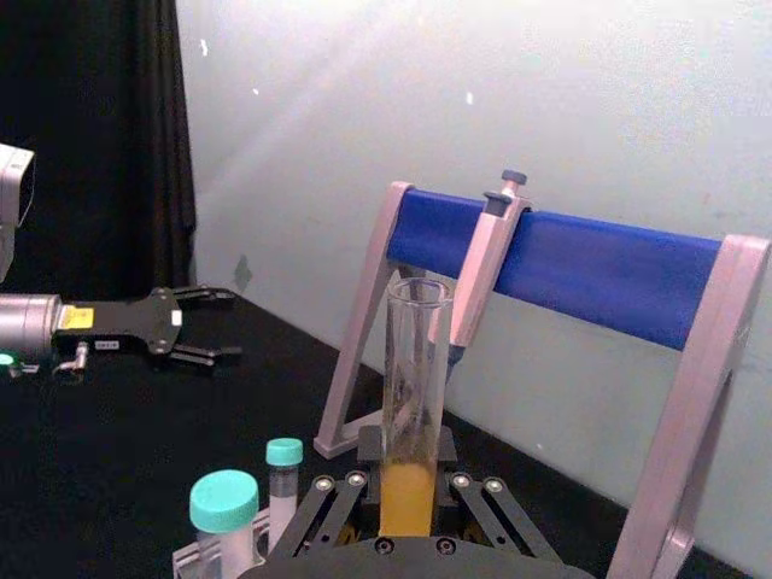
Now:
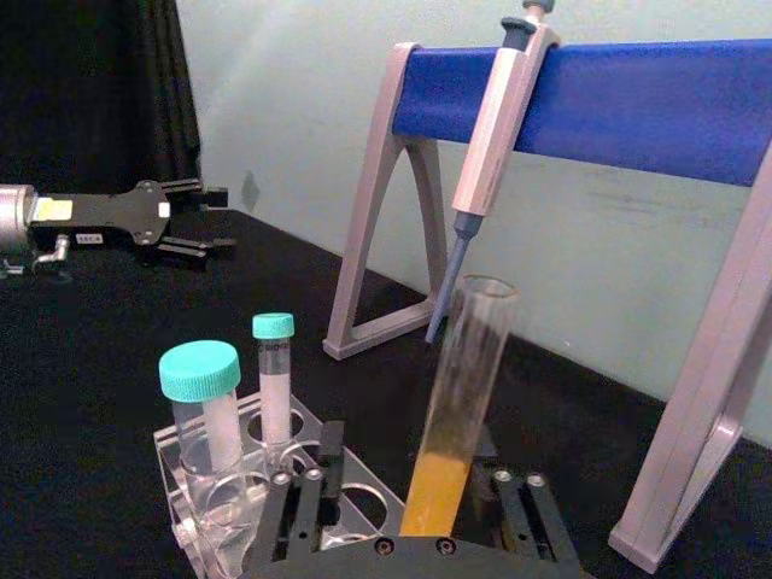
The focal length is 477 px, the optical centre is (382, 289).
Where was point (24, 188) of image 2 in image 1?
[53, 299]
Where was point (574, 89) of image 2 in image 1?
[542, 249]
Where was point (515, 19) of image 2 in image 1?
[496, 194]
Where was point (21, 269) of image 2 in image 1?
[35, 368]
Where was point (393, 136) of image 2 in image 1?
[388, 260]
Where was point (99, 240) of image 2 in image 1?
[115, 346]
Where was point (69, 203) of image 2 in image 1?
[90, 311]
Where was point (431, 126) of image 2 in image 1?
[422, 258]
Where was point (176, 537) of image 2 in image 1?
out of view
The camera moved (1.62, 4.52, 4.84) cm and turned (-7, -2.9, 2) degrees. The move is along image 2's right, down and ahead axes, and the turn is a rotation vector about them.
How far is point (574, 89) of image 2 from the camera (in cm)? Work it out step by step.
Match in image 1: (542, 249)
Lens distortion: small
Corrected for the turn = (542, 249) rotated by (7, 2.9, -2) degrees = (570, 182)
Parallax in y = 182 - 89 = 93 px
Pixels from centre = 182 - 289 = -107 px
Depth = (focal length * move down - pixels from centre * move ahead) / parallax = (477 * 4.52 - (-107) * 4.84) / 93 = (2156.04 - (-517.88)) / 93 = 2673.92 / 93 = 28.8 cm
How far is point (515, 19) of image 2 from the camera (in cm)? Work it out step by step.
Match in image 1: (496, 194)
Lens distortion: small
Corrected for the turn = (496, 194) rotated by (7, 2.9, -2) degrees = (522, 125)
Parallax in y = 125 - 19 = 106 px
Pixels from centre = 125 - 289 = -164 px
Depth = (focal length * move down - pixels from centre * move ahead) / parallax = (477 * 4.52 - (-164) * 4.84) / 106 = (2156.04 - (-793.76)) / 106 = 2949.8 / 106 = 27.8 cm
